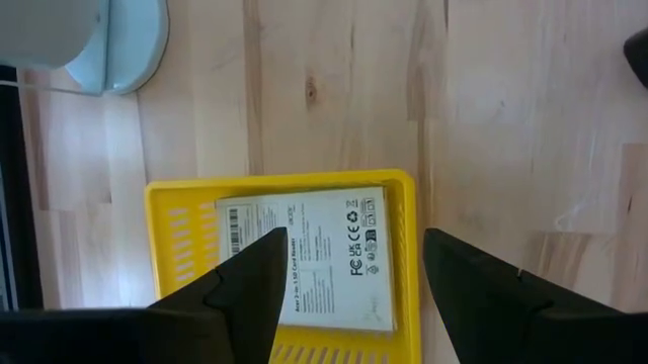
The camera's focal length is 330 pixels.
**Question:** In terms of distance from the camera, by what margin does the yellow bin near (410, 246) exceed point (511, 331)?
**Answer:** 9.8cm

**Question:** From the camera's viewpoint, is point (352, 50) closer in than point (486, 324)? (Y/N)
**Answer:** N

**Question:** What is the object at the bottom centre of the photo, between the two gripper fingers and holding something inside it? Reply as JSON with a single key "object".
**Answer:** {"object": "yellow plastic basket"}

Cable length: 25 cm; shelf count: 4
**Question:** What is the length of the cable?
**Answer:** The cable is 25 cm long.

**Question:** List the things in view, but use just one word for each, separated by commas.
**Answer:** basket, box, gripper, table

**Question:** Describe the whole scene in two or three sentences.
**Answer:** A gripper with two black fingers is seen from above a light wooden surface. Between and beyond the fingers is a yellow plastic basket with a white printed box lying in it. A pale blue and white object is partly visible at the top left, and dark objects show at the left and right edges.

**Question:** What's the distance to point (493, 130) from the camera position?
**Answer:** 18.7cm

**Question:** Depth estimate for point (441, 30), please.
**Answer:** 18.8cm

